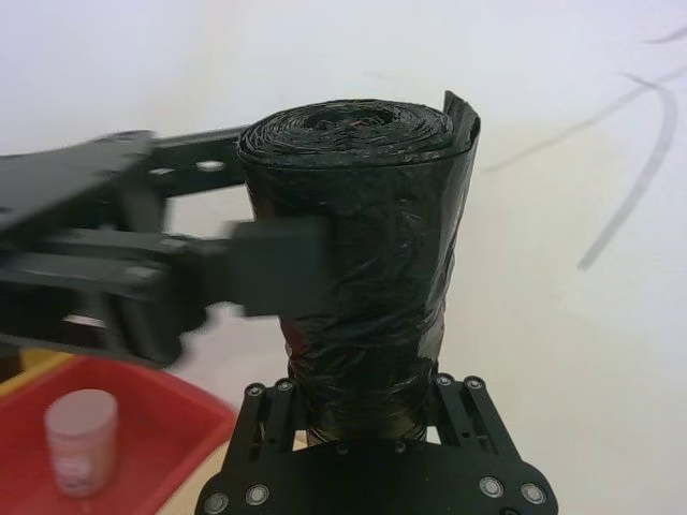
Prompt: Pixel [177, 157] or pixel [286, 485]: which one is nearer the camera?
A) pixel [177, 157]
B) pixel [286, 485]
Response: B

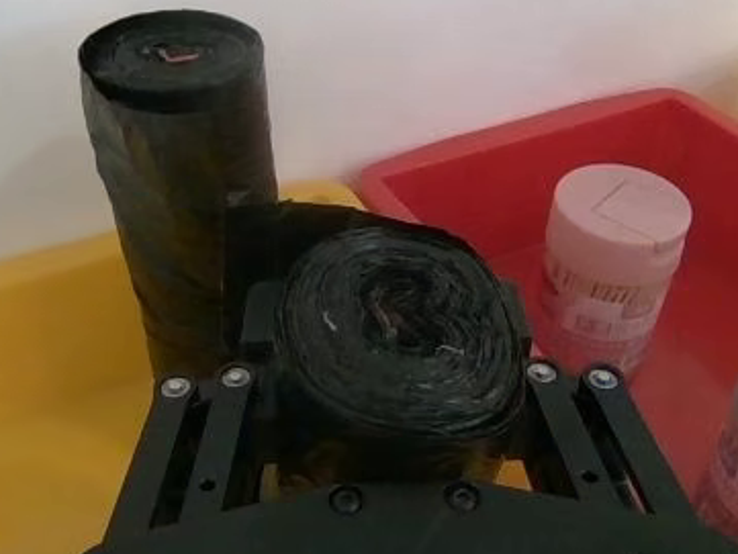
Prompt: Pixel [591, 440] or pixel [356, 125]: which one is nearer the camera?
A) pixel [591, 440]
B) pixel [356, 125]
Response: A

